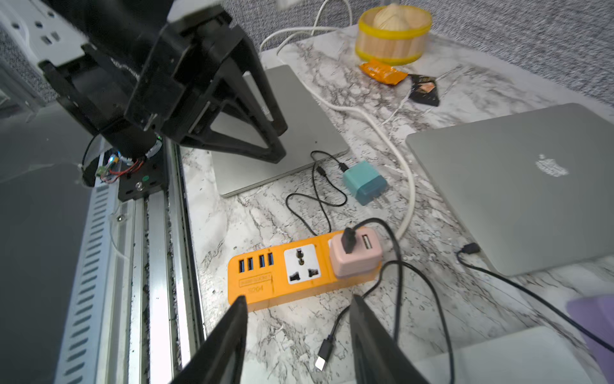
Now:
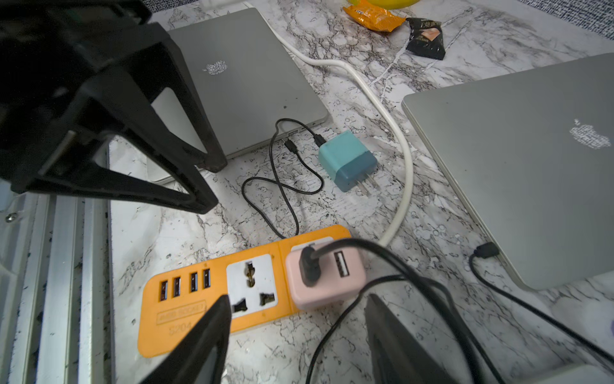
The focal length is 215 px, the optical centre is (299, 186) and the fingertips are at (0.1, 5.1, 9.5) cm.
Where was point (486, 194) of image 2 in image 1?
[470, 208]
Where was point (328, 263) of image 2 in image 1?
[358, 241]
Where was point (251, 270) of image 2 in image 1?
[300, 254]
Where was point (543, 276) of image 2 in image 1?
[512, 266]
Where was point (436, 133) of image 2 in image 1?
[433, 162]
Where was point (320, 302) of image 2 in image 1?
[354, 264]
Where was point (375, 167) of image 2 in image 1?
[386, 188]
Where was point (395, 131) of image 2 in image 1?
[400, 161]
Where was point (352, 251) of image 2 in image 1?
[373, 234]
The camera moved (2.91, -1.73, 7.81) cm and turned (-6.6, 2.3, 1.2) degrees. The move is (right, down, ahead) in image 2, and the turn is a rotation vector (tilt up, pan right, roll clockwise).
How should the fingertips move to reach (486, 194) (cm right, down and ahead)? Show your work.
In image 1: (470, 208)
Lens distortion: small
With the camera's turn undone = (470, 208) rotated by (6.6, -2.3, -1.2) degrees = (456, 179)
Shift in x = 456 - 486 = -30 px
Pixels from centre = 456 - 299 = 157 px
Depth = (focal length · move right - pixels from centre · move ahead) / shift = (215 · 2.91 - 157 · 7.81) / (-30) = (625.65 - 1226.17) / (-30) = -600.52 / (-30) = 20.0 cm
Right of the camera = (x - centre x) · depth / focal length = (486 - 299) · 20.0 / 215 = 17.4 cm
Down from the camera = (y - centre y) · depth / focal length = (194 - 186) · 20.0 / 215 = 0.7 cm
Offset = (right, down, depth) - fingertips = (17.4, 0.7, 20.0) - (0.1, 5.1, 9.5) = (17.3, -4.4, 10.5) cm
If I closed now, would that point be between the fingertips? no
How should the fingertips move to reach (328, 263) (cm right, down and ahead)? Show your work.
In image 1: (358, 241)
Lens distortion: small
With the camera's turn undone = (358, 241) rotated by (6.6, -2.3, -1.2) degrees = (348, 214)
Shift in y = 214 - 263 = -49 px
Pixels from centre = 214 - 186 = 28 px
Depth = (focal length · move down - pixels from centre · move ahead) / shift = (215 · (-1.73) - 28 · 7.81) / (-49) = (-371.95 - 218.68) / (-49) = -590.63 / (-49) = 12.1 cm
Right of the camera ≈ 1.6 cm
Down from the camera ≈ 4.0 cm
Offset = (right, down, depth) - fingertips = (1.6, 4.0, 12.1) - (0.1, 5.1, 9.5) = (1.5, -1.1, 2.6) cm
If I closed now, would that point be between the fingertips? no
